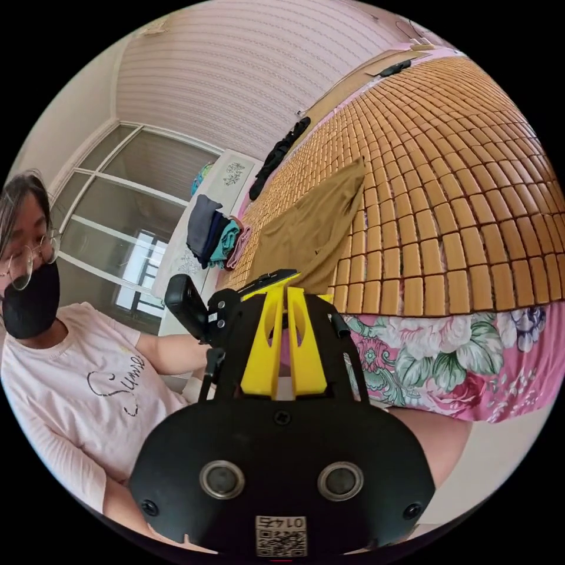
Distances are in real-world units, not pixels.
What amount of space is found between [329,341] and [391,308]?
0.132 meters

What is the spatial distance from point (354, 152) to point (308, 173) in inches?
8.46

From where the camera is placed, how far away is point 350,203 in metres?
0.246

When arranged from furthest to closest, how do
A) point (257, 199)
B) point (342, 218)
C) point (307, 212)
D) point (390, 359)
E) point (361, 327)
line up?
point (257, 199) → point (307, 212) → point (342, 218) → point (361, 327) → point (390, 359)

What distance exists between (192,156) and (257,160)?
990 millimetres

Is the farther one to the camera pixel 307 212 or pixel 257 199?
pixel 257 199

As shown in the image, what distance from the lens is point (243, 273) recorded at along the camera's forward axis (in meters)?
0.723

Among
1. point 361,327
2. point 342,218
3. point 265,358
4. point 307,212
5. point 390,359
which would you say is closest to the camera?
point 265,358

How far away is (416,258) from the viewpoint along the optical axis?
0.147m

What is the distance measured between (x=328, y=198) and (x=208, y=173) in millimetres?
1935

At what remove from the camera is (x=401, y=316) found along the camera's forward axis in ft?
0.489

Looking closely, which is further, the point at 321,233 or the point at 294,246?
the point at 294,246

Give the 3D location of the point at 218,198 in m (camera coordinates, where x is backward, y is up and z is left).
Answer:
(-1.551, 0.961, 0.684)

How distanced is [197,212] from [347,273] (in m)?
0.932

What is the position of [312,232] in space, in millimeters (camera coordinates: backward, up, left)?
(-326, 114, -62)

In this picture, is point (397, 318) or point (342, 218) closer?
point (397, 318)

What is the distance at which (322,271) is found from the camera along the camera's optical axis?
259 mm

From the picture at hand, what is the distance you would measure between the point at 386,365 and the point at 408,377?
30 millimetres

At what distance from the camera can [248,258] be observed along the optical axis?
28.64 inches

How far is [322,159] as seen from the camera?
43.2 centimetres

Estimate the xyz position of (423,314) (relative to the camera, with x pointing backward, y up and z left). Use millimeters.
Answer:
(-128, -27, -142)

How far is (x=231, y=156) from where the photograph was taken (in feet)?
5.437

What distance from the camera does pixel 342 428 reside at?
0.129 feet
